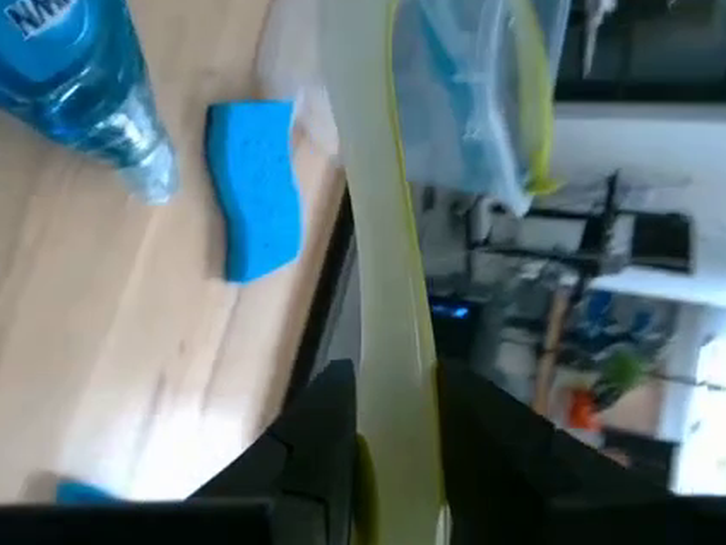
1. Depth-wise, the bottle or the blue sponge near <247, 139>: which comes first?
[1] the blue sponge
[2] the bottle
2
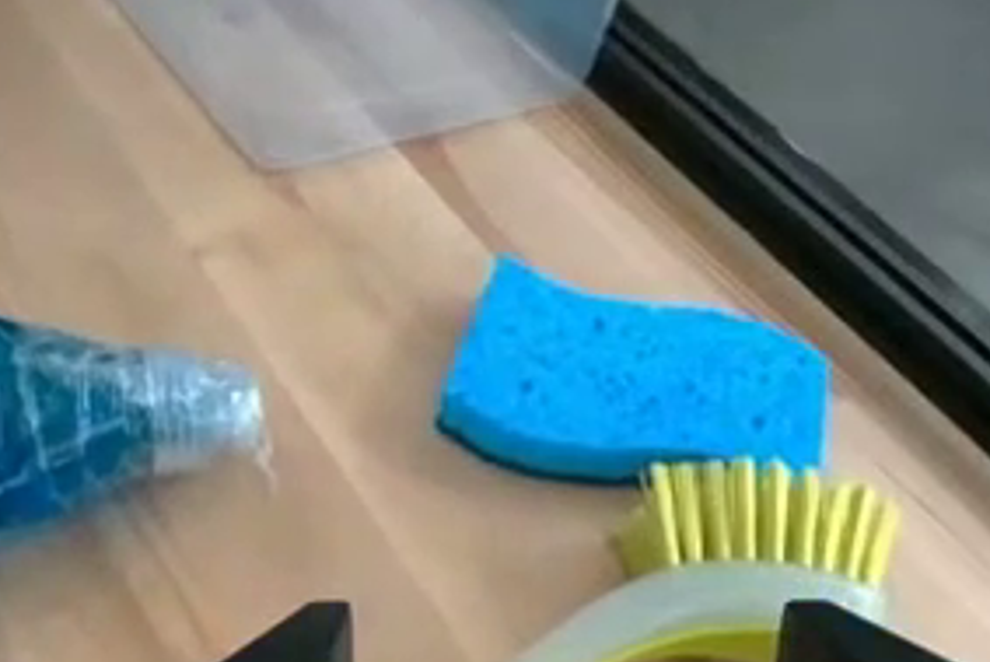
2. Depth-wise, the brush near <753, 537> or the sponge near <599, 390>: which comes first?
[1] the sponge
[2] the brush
2
